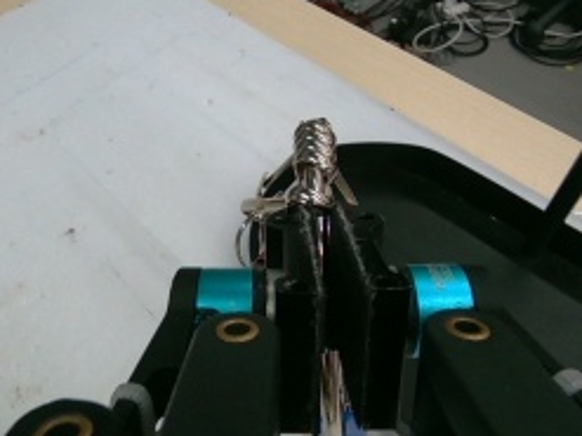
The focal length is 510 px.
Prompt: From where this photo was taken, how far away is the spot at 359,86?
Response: 45.2 cm.

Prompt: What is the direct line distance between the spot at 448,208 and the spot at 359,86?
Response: 15.6 cm.

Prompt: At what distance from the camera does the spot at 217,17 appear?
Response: 50.0 cm.

